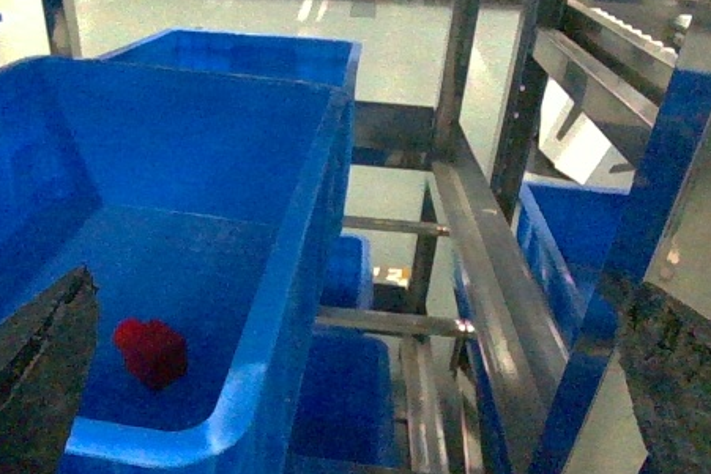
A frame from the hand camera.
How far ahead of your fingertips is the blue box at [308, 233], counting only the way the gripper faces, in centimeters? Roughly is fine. 23 centimeters
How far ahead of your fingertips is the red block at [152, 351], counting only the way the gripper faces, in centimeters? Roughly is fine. 24 centimeters
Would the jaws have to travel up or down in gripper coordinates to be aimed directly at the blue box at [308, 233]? down
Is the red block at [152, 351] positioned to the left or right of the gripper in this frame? left
